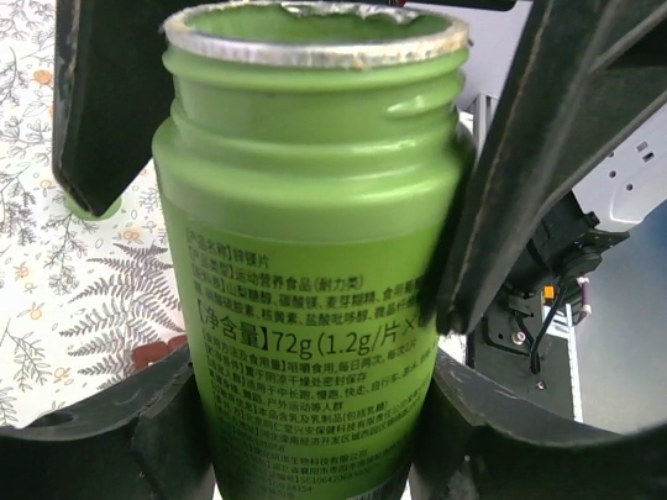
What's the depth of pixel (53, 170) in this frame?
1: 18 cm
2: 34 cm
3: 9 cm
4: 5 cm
3: 9 cm
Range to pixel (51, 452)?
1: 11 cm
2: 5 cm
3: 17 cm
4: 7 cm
2: 5 cm
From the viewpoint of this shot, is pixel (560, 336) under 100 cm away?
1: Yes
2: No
1: Yes
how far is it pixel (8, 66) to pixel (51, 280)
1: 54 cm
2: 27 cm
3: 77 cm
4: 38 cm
2: 27 cm
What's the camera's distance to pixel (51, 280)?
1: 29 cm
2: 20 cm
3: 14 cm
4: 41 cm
4: 41 cm
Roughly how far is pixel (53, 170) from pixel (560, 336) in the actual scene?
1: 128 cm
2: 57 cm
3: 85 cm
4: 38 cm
2: 57 cm
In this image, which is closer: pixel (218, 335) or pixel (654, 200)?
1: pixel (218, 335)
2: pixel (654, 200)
1: pixel (218, 335)
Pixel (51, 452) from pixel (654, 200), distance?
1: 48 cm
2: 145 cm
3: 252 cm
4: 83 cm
1: 48 cm
